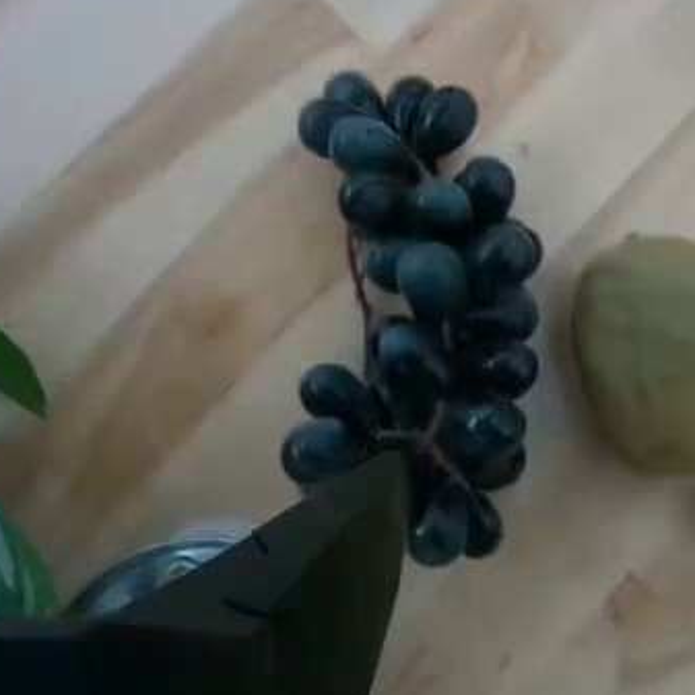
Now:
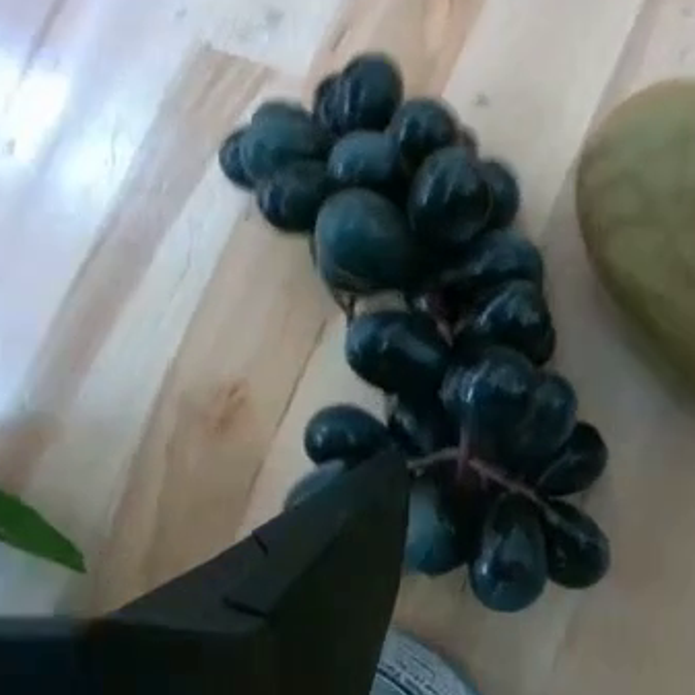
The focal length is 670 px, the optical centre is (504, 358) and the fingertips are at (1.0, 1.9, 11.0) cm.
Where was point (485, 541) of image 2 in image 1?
[428, 511]
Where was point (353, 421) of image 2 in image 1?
[344, 381]
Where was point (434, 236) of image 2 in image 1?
[478, 286]
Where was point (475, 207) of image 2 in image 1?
[515, 274]
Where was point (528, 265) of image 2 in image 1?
[529, 325]
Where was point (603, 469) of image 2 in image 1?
[517, 478]
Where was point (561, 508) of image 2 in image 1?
[481, 499]
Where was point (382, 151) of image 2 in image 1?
[458, 205]
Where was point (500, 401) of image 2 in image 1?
[492, 434]
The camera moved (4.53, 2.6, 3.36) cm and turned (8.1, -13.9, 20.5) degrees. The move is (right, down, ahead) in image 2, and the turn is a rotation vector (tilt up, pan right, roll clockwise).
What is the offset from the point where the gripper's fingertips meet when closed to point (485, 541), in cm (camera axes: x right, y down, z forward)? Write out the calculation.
Match in image 1: (428, 511)
Lens distortion: small
With the camera's turn undone = (428, 511) rotated by (-8.1, 13.9, -20.5) degrees = (668, 604)
Shift in x = 668 − 485 = 183 px
Pixels from centre = 668 − 504 = 164 px
Depth = (focal length × move right − pixels from centre × move ahead) / shift = (670 × 4.53 − 164 × 3.36) / 183 = (3035.1 − 551.04) / 183 = 2484.06 / 183 = 13.6 cm
Right of the camera = (x − centre x) × depth / focal length = (485 − 504) × 13.6 / 670 = -0.4 cm
Down from the camera = (y − centre y) × depth / focal length = (541 − 358) × 13.6 / 670 = 3.7 cm
From the fingertips = (right, down, depth) − fingertips = (-0.4, 3.7, 13.6) − (1.0, 1.9, 11.0) = (-1.4, 1.8, 2.6) cm
If I closed now, would that point be between the fingertips? no
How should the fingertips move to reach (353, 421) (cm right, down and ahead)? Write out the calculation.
Match in image 1: (344, 381)
Lens distortion: small
With the camera's turn undone = (344, 381) rotated by (-8.1, 13.9, -20.5) degrees = (540, 499)
Shift in x = 540 − 353 = 187 px
Pixels from centre = 540 − 504 = 36 px
Depth = (focal length × move right − pixels from centre × move ahead) / shift = (670 × 4.53 − 36 × 3.36) / 187 = (3035.1 − 120.96) / 187 = 2914.14 / 187 = 15.6 cm
Right of the camera = (x − centre x) × depth / focal length = (353 − 504) × 15.6 / 670 = -3.5 cm
Down from the camera = (y − centre y) × depth / focal length = (421 − 358) × 15.6 / 670 = 1.5 cm
From the fingertips = (right, down, depth) − fingertips = (-3.5, 1.5, 15.6) − (1.0, 1.9, 11.0) = (-4.5, -0.4, 4.6) cm
If I closed now, would that point be between the fingertips? no
